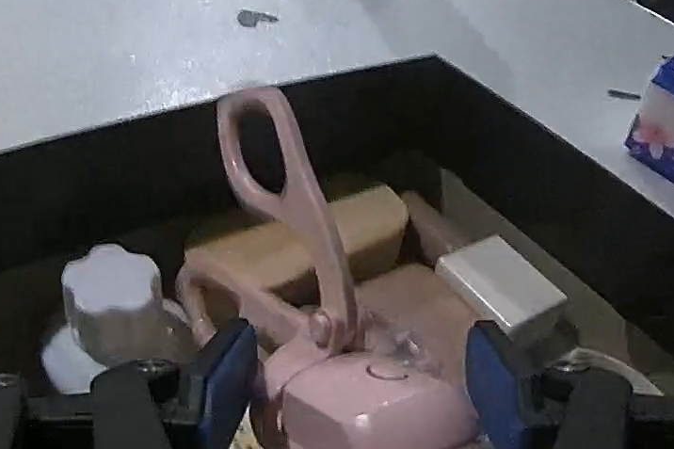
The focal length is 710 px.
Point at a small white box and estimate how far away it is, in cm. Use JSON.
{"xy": [491, 277], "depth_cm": 24.3}
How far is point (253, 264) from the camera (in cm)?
22.4
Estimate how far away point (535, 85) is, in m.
0.428
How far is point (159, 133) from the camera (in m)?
0.216
